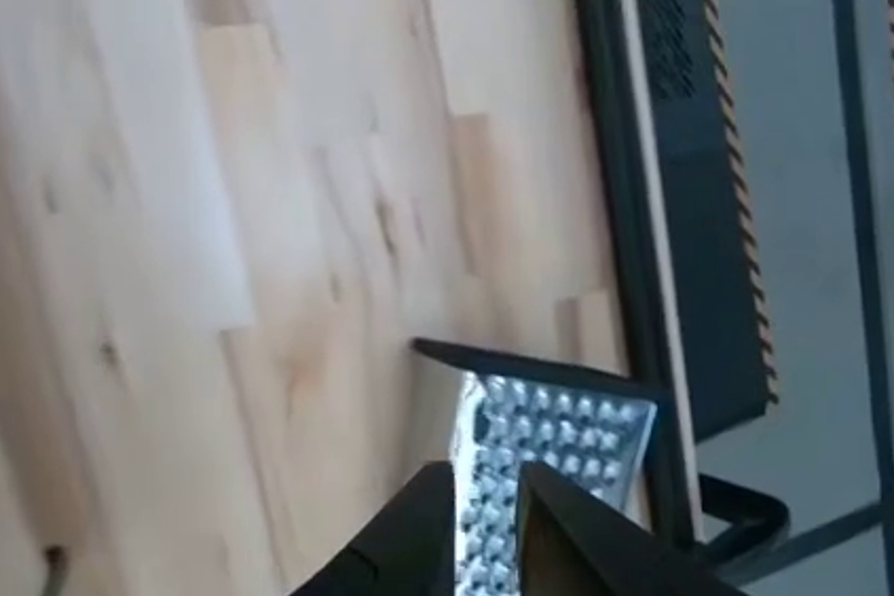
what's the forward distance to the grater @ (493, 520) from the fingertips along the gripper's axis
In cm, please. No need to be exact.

Along the gripper's pointing direction, the grater @ (493, 520) lies ahead of the fingertips by 21 centimetres.

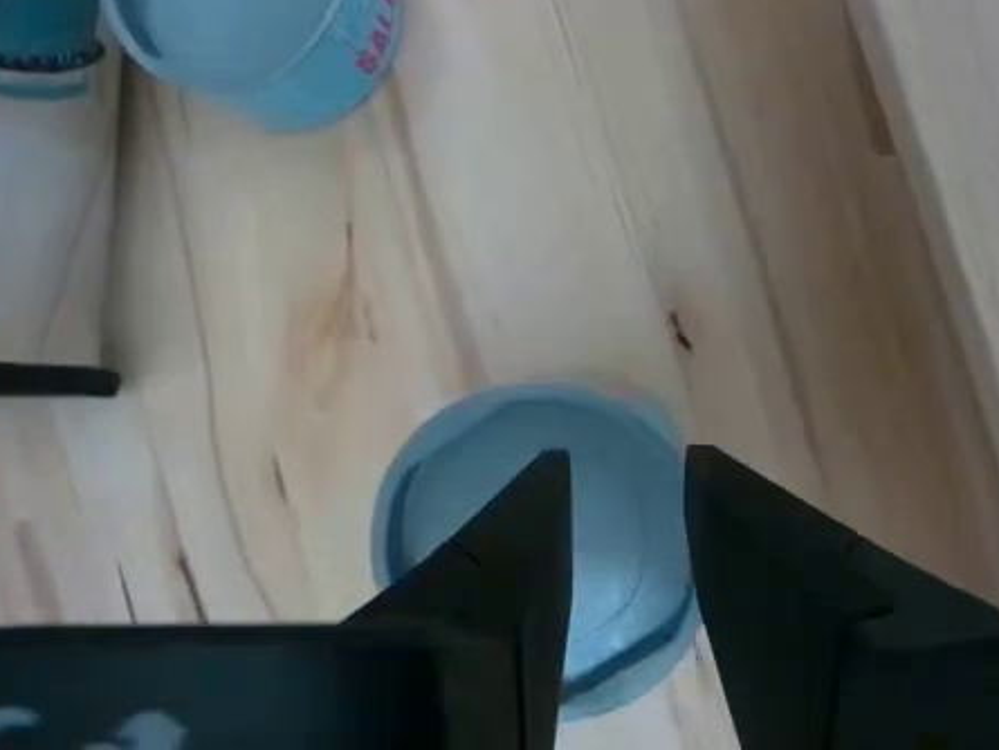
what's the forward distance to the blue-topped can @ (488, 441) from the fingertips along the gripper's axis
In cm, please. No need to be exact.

Along the gripper's pointing direction, the blue-topped can @ (488, 441) lies ahead of the fingertips by 3 centimetres.

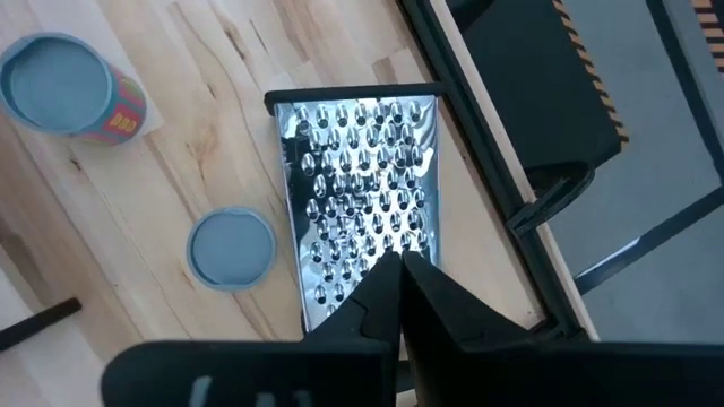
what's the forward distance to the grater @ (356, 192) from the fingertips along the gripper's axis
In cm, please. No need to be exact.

Along the gripper's pointing direction, the grater @ (356, 192) lies ahead of the fingertips by 15 centimetres.

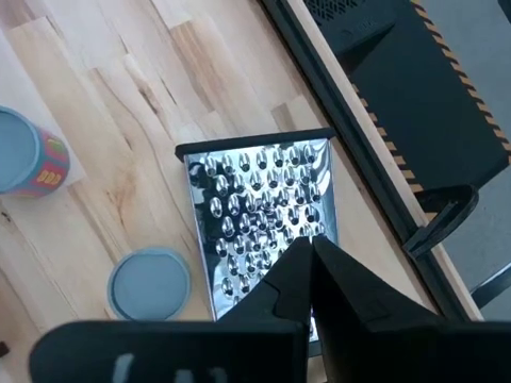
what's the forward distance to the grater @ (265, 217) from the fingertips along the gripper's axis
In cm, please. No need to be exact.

Along the gripper's pointing direction, the grater @ (265, 217) lies ahead of the fingertips by 15 centimetres.

